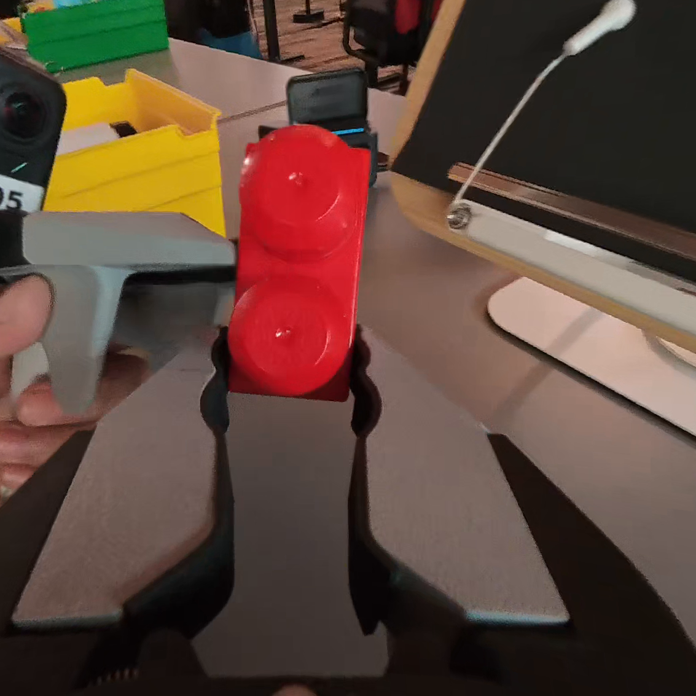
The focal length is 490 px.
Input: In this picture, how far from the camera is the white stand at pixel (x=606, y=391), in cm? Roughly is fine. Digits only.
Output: 28
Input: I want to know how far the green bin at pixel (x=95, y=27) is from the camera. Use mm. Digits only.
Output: 992
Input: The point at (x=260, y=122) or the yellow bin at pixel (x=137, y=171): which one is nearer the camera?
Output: yellow bin at pixel (x=137, y=171)
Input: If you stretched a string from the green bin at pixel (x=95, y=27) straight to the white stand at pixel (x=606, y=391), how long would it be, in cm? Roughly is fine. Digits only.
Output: 118
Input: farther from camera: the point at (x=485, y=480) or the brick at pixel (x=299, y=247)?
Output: brick at pixel (x=299, y=247)
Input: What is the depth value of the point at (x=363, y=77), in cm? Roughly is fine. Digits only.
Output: 48
